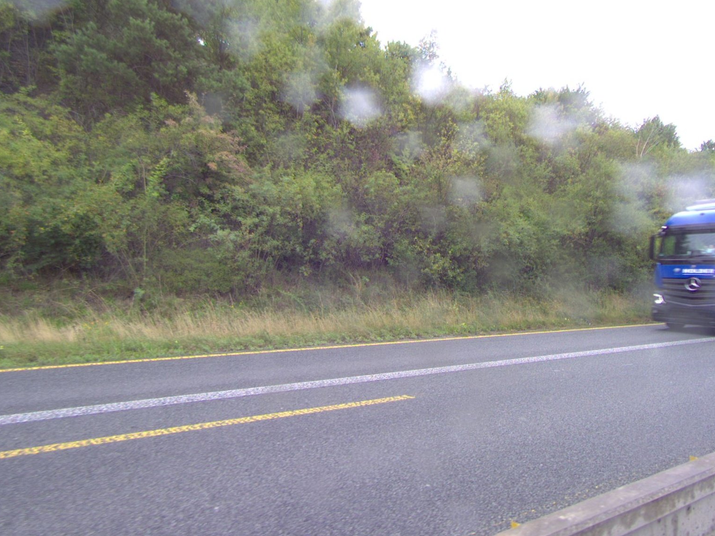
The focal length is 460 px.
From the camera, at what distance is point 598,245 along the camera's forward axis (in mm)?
21323

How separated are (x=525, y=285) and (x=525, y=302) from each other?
133cm

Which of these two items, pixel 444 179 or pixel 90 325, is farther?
pixel 444 179

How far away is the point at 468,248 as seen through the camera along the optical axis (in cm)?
1692

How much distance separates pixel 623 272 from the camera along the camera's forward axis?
22286 mm

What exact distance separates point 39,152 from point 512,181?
17.1 metres

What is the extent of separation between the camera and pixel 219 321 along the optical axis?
34.0ft

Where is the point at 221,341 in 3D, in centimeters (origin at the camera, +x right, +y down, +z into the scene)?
(-264, 138, 898)

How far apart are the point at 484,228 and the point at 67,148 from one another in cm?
1336

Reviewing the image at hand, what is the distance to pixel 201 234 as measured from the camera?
11927 mm

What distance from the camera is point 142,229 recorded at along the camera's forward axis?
451 inches

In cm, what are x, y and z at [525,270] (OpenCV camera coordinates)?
(690, 8, 1894)

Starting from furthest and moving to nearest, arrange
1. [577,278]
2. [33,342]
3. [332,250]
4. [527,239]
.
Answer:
1. [577,278]
2. [527,239]
3. [332,250]
4. [33,342]

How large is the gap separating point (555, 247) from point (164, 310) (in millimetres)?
15783

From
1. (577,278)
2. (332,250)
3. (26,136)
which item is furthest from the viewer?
(577,278)

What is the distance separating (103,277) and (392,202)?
8.90 meters

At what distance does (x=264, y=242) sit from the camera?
40.6 ft

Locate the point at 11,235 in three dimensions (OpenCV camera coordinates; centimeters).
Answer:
(-704, -63, 943)

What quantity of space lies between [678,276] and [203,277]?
1402cm

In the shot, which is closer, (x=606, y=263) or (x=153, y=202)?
(x=153, y=202)

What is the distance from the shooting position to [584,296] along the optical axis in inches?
758

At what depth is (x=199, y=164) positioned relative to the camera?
13791mm
